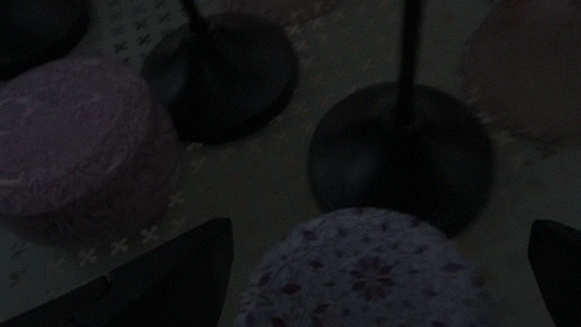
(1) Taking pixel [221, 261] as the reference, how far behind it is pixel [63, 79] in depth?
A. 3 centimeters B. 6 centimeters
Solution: B
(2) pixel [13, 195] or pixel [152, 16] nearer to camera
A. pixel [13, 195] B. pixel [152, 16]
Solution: A
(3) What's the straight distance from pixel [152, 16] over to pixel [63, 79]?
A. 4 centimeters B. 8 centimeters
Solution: B
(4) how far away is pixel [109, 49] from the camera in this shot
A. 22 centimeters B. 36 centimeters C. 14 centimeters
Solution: A
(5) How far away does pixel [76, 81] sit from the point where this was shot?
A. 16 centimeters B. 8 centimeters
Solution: A
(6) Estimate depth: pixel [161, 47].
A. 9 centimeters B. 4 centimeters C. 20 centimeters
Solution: C
